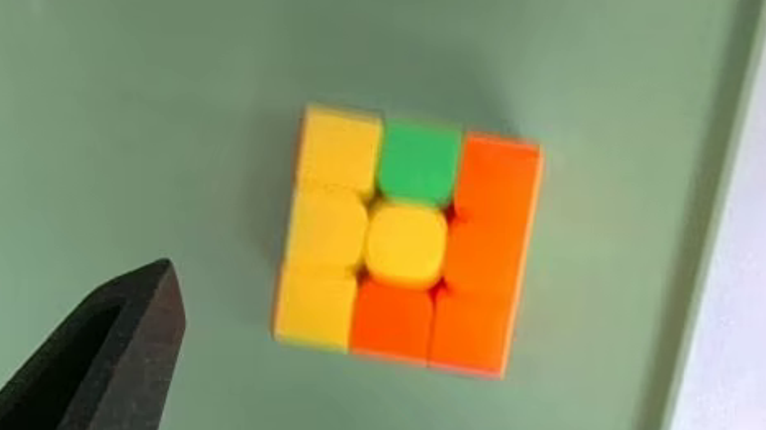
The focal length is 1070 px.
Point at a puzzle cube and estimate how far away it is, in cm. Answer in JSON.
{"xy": [409, 242], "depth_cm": 25.4}
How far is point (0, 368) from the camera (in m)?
0.311
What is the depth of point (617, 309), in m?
0.313
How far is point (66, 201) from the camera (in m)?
0.305
